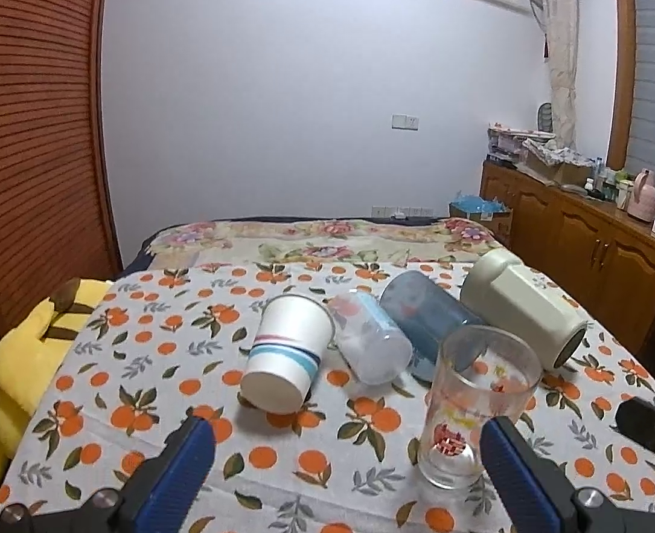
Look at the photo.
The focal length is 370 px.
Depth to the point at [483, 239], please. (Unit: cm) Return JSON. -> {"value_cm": 142.5}
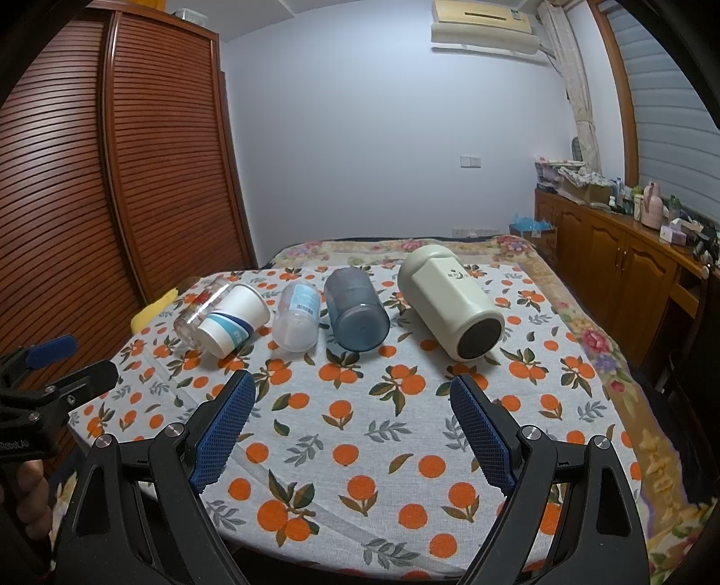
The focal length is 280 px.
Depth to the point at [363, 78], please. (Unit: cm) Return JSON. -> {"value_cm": 168.7}
